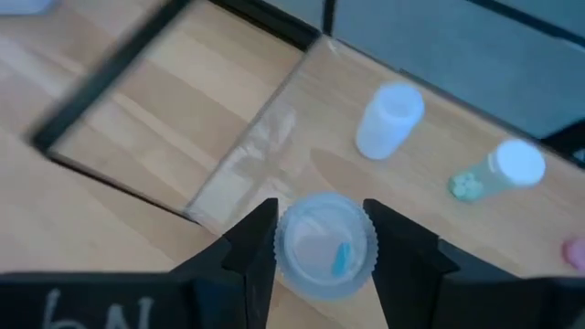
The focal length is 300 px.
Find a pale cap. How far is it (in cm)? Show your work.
Location: (326, 246)
Edge pixels: (326, 193), (326, 299)
Apparent size = 299 - 193 = 106 px
Physical size ≈ 3.1 cm
Depth = focal length * physical size / apparent size = 300 * 3.1 / 106 = 8.8 cm
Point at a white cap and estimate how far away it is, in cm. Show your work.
Location: (520, 163)
Edge pixels: (502, 143), (538, 180)
Apparent size = sqrt((538 - 502)^2 + (180 - 143)^2) = 52 px
Physical size ≈ 2.7 cm
Depth = focal length * physical size / apparent size = 300 * 2.7 / 52 = 15.6 cm
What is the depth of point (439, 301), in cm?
6.2
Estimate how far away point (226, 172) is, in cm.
23.3
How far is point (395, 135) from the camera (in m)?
0.194
